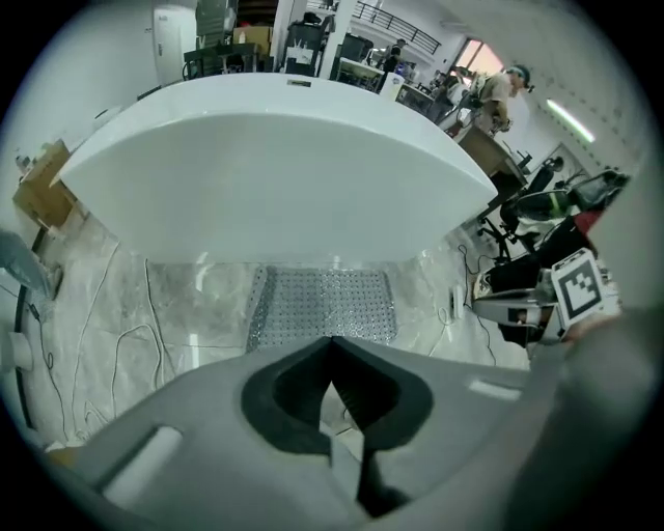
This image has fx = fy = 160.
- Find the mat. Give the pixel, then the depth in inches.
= 322,306, 24.4 in
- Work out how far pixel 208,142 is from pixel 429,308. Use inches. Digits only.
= 40.7
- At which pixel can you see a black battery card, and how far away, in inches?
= Not visible
